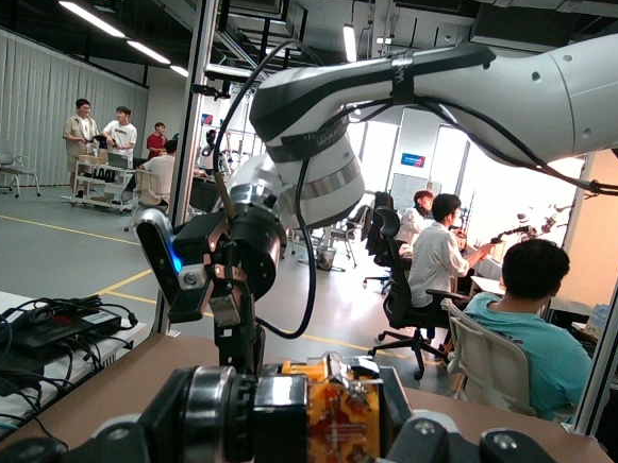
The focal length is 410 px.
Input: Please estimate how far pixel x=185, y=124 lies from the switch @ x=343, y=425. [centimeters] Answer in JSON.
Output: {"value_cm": 105.0}
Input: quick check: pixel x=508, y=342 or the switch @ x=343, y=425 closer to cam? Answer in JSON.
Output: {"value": "switch @ x=343, y=425"}
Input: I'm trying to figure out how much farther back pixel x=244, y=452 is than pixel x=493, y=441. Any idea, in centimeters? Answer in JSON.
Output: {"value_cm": 2.6}
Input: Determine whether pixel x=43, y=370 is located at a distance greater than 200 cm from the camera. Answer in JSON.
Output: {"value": false}
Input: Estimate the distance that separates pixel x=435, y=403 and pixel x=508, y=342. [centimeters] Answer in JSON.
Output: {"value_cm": 47.4}
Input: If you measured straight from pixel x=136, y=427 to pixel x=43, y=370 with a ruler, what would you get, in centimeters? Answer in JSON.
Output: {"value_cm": 95.7}
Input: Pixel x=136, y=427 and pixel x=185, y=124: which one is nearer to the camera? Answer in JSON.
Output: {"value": "pixel x=136, y=427"}
